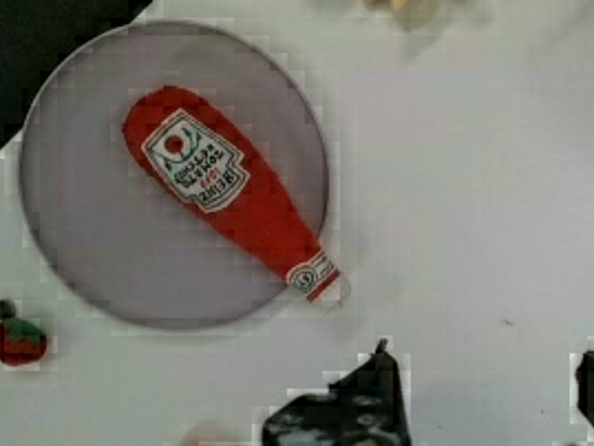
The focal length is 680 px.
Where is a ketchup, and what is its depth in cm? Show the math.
Pixel: (221, 193)
Edge pixels: (140, 102), (346, 292)
Apparent size = sqrt((346 - 140)^2 + (292 - 102)^2) = 280 px
Actual size ≈ 21.2 cm
Distance = focal length * actual size / apparent size = 680 * 21.2 / 280 = 51.5 cm
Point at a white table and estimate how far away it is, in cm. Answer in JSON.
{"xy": [544, 199], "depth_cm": 54.4}
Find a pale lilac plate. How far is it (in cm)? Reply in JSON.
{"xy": [89, 241], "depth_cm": 53.0}
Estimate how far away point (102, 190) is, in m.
0.527
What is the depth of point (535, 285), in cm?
54.1
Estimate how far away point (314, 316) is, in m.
0.540
